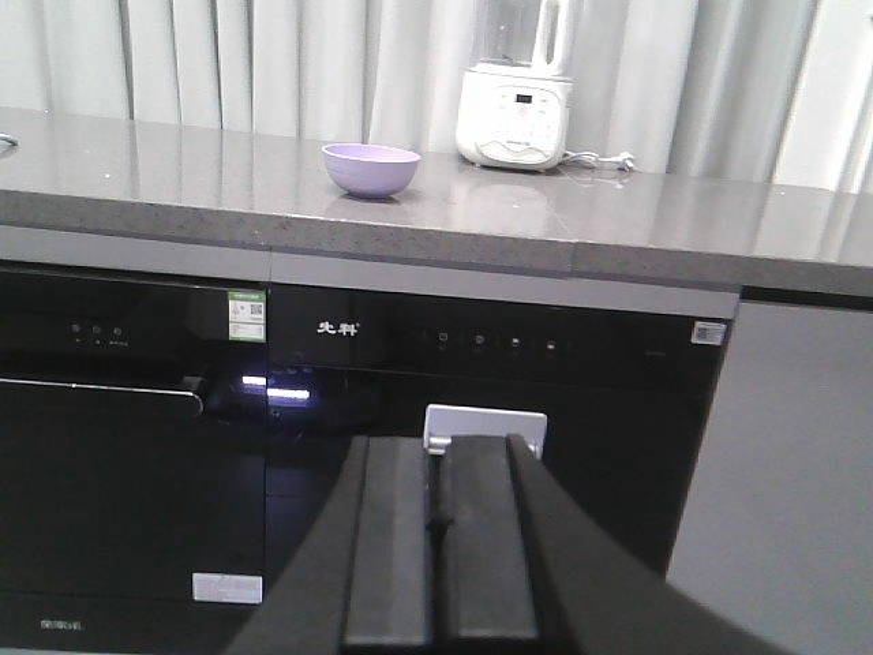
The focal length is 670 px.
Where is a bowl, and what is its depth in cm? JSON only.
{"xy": [371, 171], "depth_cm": 88.6}
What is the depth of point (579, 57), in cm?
135.2
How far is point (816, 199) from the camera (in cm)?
128.9
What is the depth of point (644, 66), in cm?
138.1
